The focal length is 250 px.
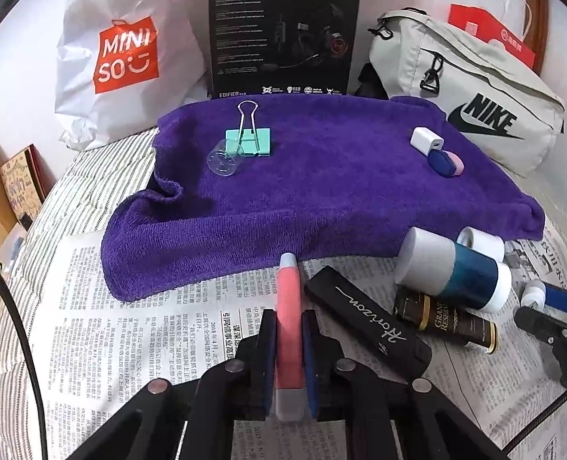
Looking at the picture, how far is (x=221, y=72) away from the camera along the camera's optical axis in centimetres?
30.6

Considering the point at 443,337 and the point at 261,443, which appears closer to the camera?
the point at 261,443

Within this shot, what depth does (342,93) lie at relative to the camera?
0.356 metres

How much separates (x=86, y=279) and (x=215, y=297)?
10.2 centimetres

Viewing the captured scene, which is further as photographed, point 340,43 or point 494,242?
point 340,43

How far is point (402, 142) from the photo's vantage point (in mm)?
263

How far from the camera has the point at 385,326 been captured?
0.111 meters

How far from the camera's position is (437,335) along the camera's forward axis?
11.0 cm

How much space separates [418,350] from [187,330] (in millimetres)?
122

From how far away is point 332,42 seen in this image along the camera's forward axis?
28.7 centimetres

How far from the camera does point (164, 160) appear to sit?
163 millimetres

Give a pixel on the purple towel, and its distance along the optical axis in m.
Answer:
(332,184), 0.197 m

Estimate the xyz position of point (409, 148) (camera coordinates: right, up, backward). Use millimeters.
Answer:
(145, 99, -255)

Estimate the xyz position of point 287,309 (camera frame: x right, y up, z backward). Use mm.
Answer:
(2, -37, -112)

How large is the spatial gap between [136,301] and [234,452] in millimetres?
102

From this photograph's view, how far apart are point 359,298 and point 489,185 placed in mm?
220

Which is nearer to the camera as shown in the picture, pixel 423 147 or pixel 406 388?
pixel 406 388

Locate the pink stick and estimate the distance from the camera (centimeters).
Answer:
(289, 317), 10.9 centimeters

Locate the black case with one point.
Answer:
[366, 329]

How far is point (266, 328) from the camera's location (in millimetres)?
99
